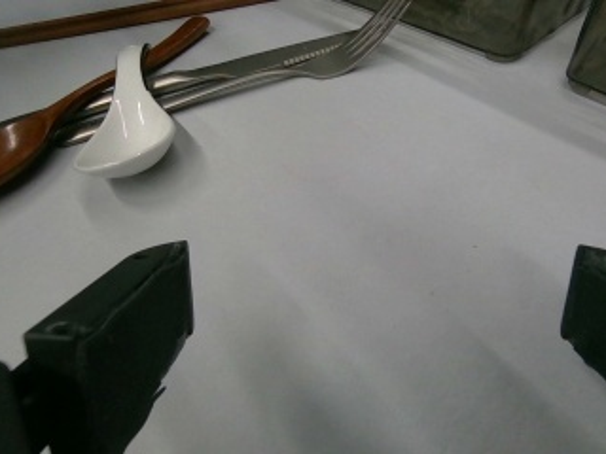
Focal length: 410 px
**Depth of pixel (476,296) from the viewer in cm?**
12.3 centimetres

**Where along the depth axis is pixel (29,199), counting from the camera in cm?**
19.5 centimetres

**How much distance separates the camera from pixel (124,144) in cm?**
19.0 centimetres

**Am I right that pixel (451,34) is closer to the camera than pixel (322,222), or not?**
No

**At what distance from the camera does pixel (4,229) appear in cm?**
18.5 centimetres

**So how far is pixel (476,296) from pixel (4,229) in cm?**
19.2 centimetres

